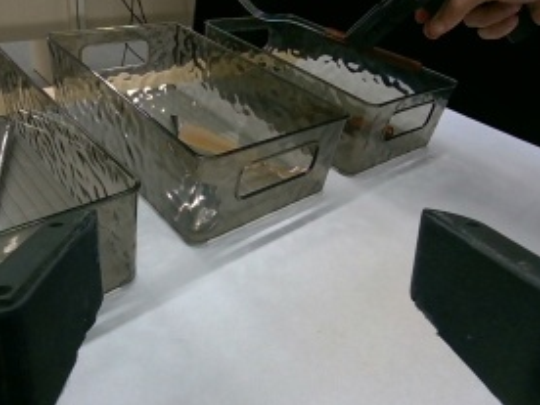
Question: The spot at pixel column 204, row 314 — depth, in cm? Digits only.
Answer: 26.3

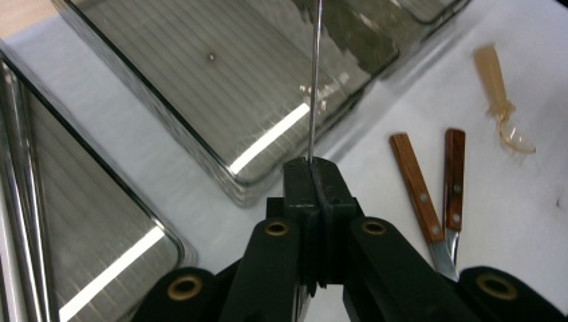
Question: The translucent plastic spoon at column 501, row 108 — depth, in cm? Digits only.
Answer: 29.4

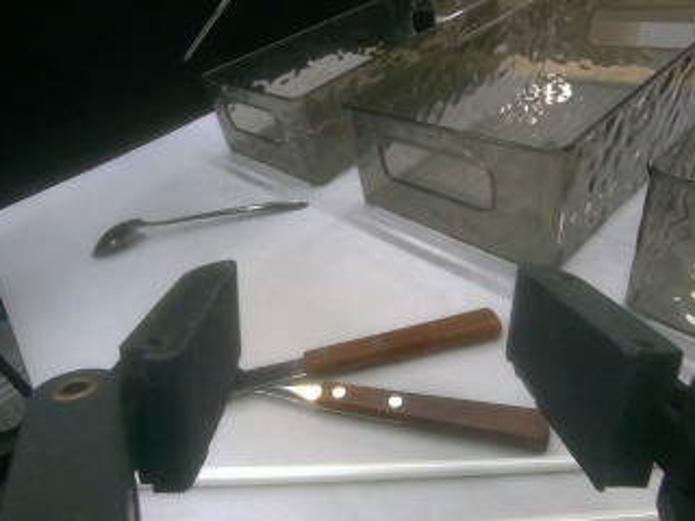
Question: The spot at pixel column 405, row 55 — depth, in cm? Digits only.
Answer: 39.7

